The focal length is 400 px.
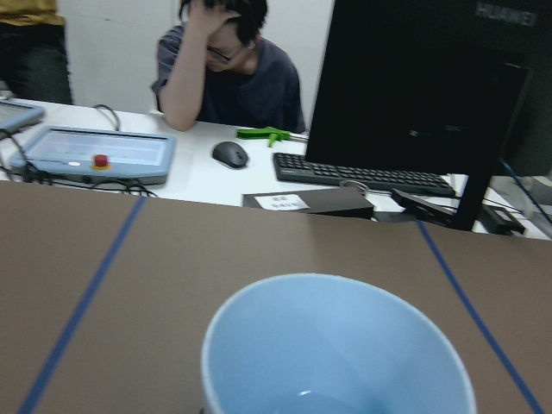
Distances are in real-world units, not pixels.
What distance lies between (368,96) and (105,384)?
52.4 cm

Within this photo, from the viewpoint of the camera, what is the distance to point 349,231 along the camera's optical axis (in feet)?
1.802

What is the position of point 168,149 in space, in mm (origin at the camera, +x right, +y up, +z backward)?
(-247, 128, -913)

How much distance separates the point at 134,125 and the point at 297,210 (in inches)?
25.37

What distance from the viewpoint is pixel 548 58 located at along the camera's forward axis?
64.2 centimetres

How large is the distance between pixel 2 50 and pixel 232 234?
1426 mm

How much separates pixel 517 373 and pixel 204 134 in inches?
36.33

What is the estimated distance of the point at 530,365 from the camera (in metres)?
0.377

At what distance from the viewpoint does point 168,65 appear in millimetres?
1097

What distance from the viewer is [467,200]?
2.140 feet

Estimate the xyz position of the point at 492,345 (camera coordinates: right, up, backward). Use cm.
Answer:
(21.4, -13.9, -39.3)

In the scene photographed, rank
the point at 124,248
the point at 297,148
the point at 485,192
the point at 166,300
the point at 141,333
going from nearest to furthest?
the point at 141,333 < the point at 166,300 < the point at 124,248 < the point at 485,192 < the point at 297,148

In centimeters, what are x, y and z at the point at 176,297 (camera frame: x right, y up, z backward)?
(-9.9, -9.1, -39.4)

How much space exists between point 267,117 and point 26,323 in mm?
975

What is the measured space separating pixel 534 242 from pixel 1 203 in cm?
73.9

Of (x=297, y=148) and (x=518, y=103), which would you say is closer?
(x=518, y=103)

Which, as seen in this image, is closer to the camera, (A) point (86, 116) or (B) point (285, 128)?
(A) point (86, 116)

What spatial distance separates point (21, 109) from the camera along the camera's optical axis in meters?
1.007

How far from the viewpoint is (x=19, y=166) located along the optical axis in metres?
0.753

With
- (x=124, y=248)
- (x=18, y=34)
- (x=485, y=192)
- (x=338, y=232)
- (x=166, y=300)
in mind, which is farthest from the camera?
(x=18, y=34)

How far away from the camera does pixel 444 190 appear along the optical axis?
945 mm

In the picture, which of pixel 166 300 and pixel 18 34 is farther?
pixel 18 34

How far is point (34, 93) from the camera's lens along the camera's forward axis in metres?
1.403
